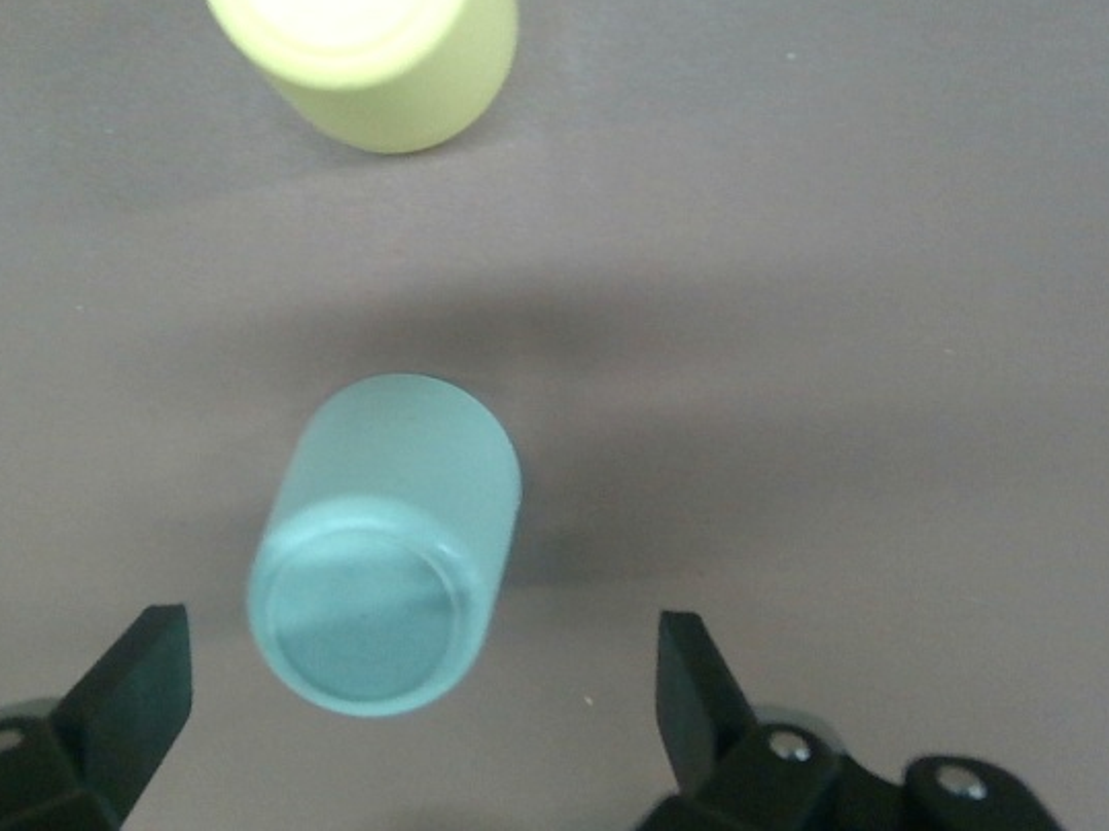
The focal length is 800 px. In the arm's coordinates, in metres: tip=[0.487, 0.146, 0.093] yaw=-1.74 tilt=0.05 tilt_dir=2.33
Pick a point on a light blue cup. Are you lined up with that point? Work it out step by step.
Light blue cup: at (377, 574)
Going straight down, the gripper lands at: (438, 591)
Gap right in the picture ≈ -0.014 m
Gap up in the picture ≈ 0.004 m
Picture right, in the arm's axes = (cos(yaw), sin(yaw)) = (cos(-1.74), sin(-1.74)) = (-0.168, -0.986)
Picture up, in the arm's axes = (-sin(yaw), cos(yaw)) = (0.986, -0.168)
Move = gap right × picture right + gap up × picture up = -0.014 × (-0.168, -0.986) + 0.004 × (0.986, -0.168) = (0.006, 0.013) m
Goal = tip + move = (0.487, 0.146) + (0.006, 0.013) = (0.493, 0.159) m
Distance to move = √(0.006² + 0.013²) = 0.014 m
Lined up (within 0.02 m)? 0.014 < 0.02, so yes
